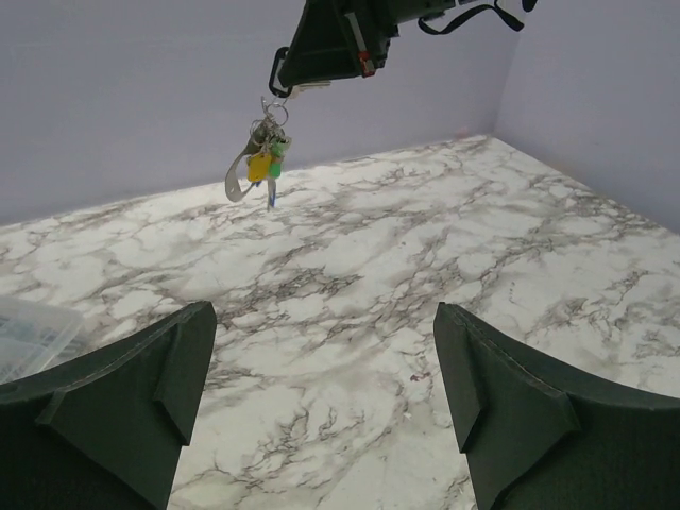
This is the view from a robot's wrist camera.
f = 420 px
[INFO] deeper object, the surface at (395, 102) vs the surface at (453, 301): the surface at (395, 102)
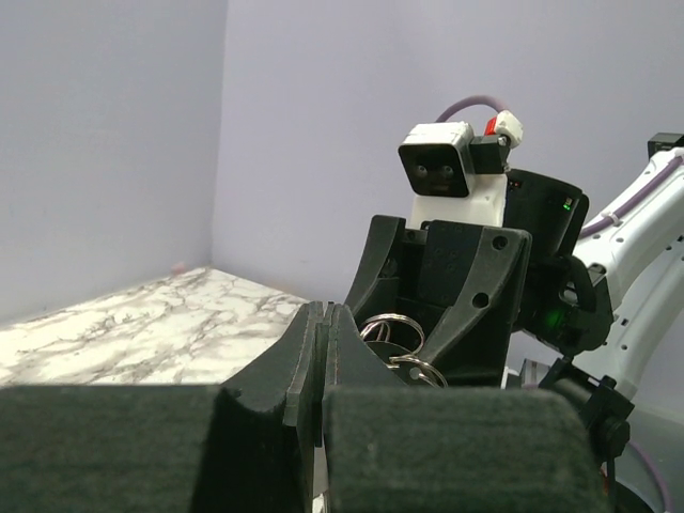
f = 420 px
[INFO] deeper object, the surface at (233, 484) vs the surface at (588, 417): the surface at (588, 417)
